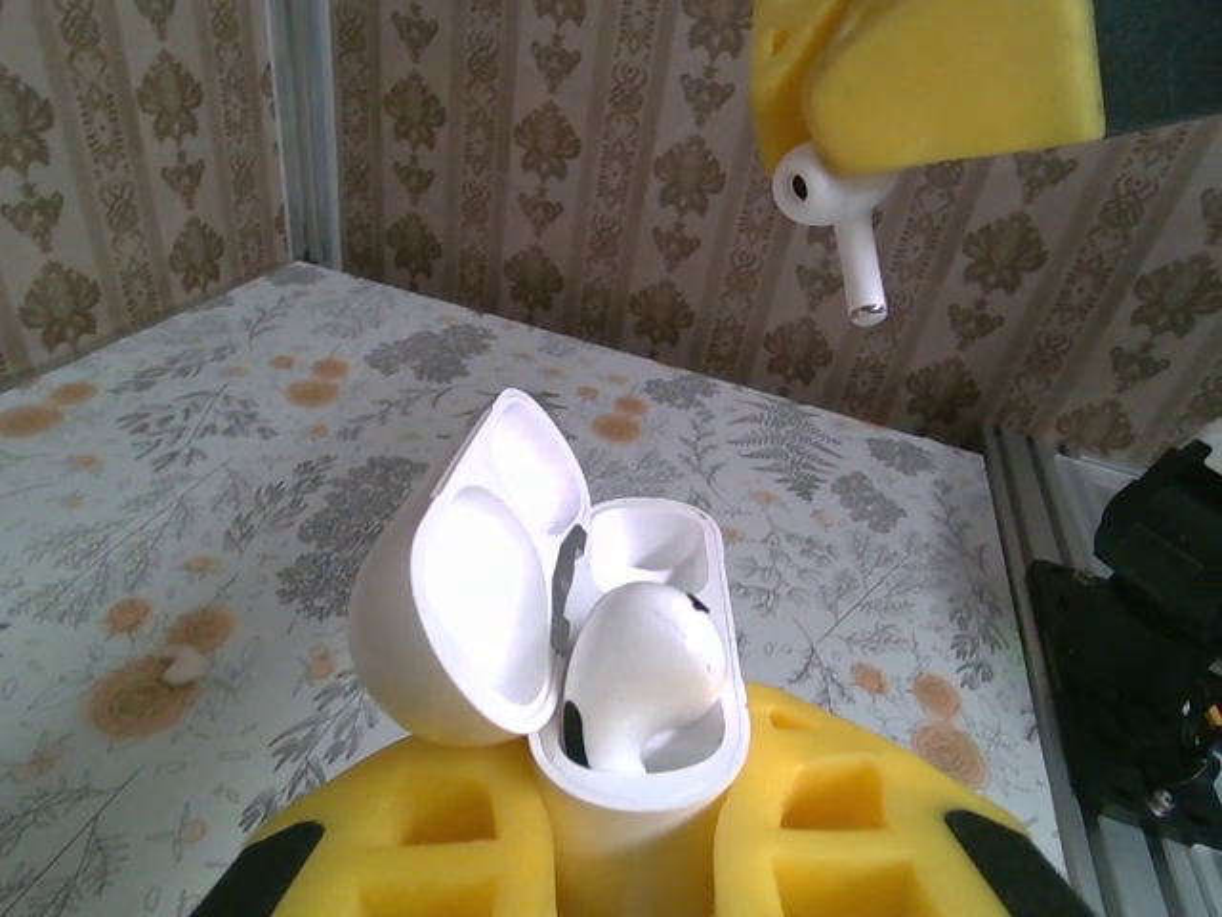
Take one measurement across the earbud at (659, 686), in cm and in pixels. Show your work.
Actual size ≈ 1.4 cm
Edges: (572, 658), (712, 704)
Apparent size = √((712 - 572)² + (704 - 658)²) = 147 px
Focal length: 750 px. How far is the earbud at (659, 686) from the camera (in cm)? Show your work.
Distance = focal length × actual size / apparent size = 750 × 1.4 / 147 = 7.1 cm
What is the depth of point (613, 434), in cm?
59.6
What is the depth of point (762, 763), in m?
0.07
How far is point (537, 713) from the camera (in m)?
0.07
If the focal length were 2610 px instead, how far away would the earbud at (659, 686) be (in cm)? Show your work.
Distance = focal length × actual size / apparent size = 2610 × 1.4 / 147 = 24.9 cm
